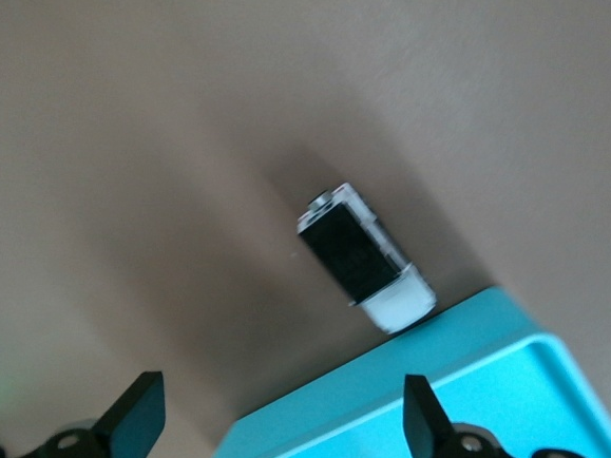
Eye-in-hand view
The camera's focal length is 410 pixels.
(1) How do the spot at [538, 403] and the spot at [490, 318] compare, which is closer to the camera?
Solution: the spot at [490, 318]
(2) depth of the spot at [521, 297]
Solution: ~330 millimetres
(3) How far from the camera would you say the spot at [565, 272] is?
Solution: ~319 millimetres
